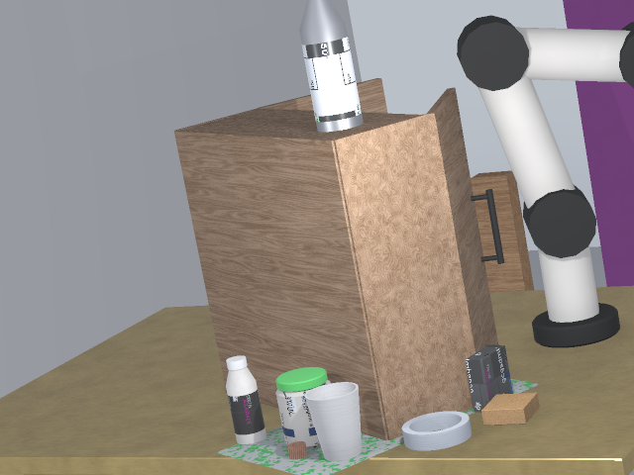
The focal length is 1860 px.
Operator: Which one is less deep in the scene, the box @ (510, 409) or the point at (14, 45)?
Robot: Pretty sure it's the box @ (510, 409).
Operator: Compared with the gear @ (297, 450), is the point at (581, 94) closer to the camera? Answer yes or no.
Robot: no
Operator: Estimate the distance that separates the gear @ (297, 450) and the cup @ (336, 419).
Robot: 9cm
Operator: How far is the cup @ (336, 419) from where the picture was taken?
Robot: Around 262cm.
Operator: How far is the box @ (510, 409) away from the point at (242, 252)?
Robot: roughly 52cm
